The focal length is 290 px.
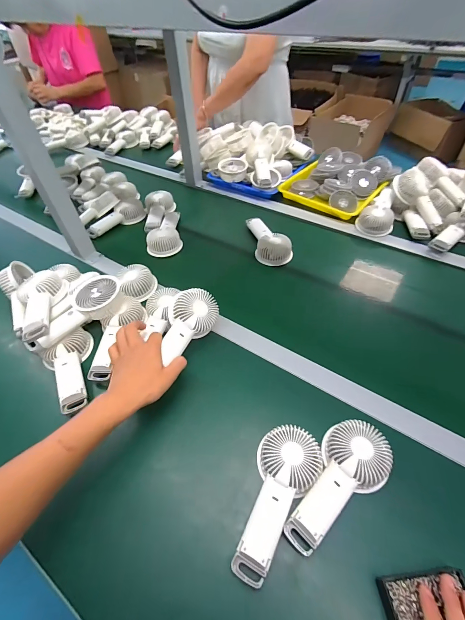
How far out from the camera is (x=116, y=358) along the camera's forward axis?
0.46 m

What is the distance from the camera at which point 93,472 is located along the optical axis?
0.43 m

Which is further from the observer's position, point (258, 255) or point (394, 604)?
point (258, 255)

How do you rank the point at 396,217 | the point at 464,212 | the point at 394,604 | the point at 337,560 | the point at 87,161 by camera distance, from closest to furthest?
the point at 394,604, the point at 337,560, the point at 464,212, the point at 396,217, the point at 87,161

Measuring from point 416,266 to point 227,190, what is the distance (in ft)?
1.87

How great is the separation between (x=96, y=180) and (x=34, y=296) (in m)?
0.60

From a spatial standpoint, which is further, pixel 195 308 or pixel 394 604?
pixel 195 308

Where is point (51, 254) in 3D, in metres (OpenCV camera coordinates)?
(-0.463, -0.142, 0.756)

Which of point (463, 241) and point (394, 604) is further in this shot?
point (463, 241)

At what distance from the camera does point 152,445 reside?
1.564 ft

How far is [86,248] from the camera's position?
2.333 feet

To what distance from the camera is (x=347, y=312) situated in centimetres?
82.7

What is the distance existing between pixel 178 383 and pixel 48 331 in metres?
0.24

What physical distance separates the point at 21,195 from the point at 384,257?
1115 millimetres

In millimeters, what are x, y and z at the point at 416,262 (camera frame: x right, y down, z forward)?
(447, -114, 714)

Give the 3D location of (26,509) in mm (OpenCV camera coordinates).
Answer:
(-212, 206, 304)

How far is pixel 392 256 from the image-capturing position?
0.74 m

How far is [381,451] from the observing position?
38.8 cm

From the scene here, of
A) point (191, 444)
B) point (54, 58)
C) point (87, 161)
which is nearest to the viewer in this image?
point (191, 444)

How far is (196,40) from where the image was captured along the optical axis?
110.8 cm

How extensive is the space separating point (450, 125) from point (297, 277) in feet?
7.24

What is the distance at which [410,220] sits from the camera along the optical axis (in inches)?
29.57

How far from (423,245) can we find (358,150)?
1814 millimetres
